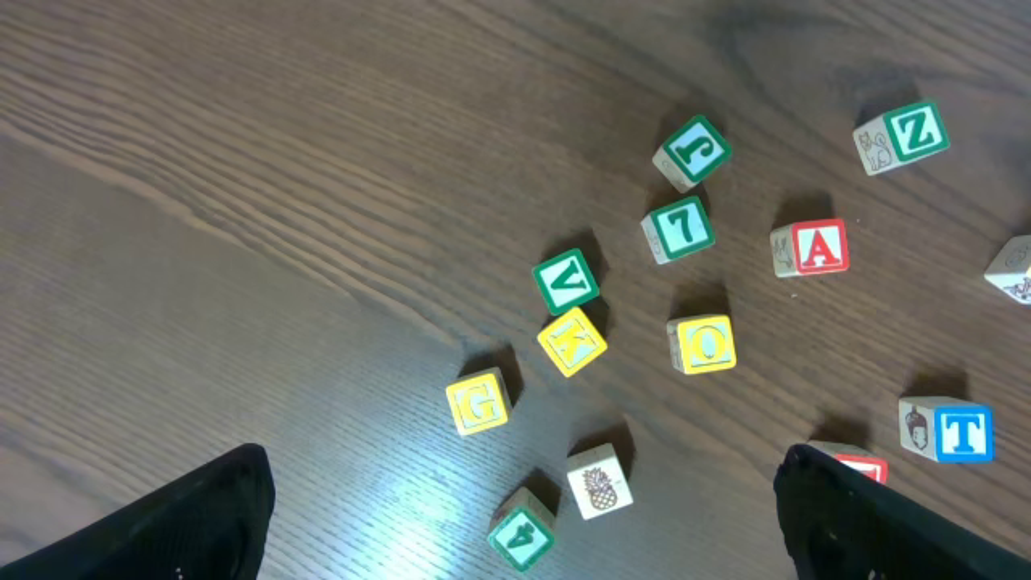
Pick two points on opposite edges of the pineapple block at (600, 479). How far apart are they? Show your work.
Physical size ≈ 3.1 cm
Endpoints: (570, 491), (621, 472)
Size in the image = √((621 − 570)² + (491 − 472)²) = 54 px
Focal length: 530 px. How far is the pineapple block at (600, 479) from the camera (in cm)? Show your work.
Distance = focal length × physical size ÷ size in the image = 530 × 3.1 ÷ 54 = 30.4 cm
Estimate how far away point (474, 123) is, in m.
0.338
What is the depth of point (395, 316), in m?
0.337
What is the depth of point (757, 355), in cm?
32.2
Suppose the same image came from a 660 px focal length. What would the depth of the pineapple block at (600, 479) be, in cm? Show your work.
Distance = focal length × physical size ÷ size in the image = 660 × 3.1 ÷ 54 = 37.9 cm
